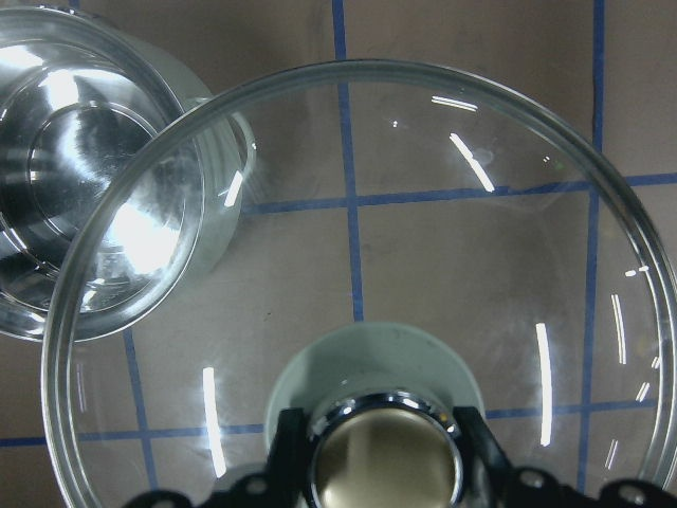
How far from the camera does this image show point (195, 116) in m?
0.182

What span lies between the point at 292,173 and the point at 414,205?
0.122 metres

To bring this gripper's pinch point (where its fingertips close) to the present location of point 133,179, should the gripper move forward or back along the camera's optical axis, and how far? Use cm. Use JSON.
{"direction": "forward", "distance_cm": 2.3}

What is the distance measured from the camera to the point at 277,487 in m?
0.111

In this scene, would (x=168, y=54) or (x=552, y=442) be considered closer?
(x=168, y=54)

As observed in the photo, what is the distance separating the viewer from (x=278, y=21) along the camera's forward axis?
17.57 inches

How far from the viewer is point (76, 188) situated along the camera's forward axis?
444mm

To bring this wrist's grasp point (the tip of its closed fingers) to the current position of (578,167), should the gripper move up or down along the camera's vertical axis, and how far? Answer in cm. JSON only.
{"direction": "up", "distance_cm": 9.2}

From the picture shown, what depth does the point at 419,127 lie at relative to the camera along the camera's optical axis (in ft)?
1.490

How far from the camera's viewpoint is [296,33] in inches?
17.64

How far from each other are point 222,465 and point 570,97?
1.697 feet

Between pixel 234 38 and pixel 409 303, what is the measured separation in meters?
0.303

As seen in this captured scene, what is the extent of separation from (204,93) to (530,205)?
1.041ft

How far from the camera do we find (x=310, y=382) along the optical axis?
15.6cm

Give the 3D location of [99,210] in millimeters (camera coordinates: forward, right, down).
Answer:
(179, -90, -15)

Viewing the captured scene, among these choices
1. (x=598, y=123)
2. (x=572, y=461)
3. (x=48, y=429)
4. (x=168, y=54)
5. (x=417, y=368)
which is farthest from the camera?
(x=572, y=461)

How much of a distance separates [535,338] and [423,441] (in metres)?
0.408

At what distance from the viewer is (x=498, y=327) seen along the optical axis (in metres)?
0.499

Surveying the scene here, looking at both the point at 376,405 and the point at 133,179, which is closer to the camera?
the point at 376,405

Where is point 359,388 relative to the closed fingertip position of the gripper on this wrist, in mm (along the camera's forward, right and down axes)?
(-17, -7, -20)

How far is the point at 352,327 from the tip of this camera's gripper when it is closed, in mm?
36

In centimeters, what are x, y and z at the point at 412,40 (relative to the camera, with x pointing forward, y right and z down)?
(44.7, 6.1, -19.2)

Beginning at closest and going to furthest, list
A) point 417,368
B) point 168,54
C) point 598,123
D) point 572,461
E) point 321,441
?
point 321,441 < point 417,368 < point 168,54 < point 598,123 < point 572,461

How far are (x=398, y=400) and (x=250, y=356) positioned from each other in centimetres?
39.7

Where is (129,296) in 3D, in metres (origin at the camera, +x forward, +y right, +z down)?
(0.383, -0.169, 0.036)

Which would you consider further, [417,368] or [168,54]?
[168,54]

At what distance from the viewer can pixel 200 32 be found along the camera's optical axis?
1.474ft
